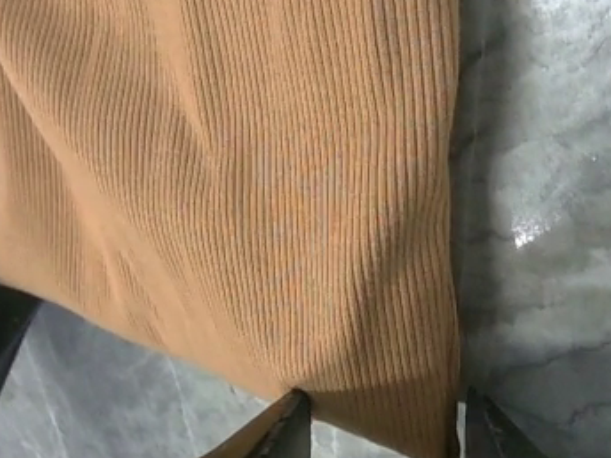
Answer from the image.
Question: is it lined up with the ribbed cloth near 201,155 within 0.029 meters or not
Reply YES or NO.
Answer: NO

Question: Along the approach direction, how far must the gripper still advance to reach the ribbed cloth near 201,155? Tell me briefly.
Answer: Estimated 0.034 meters.

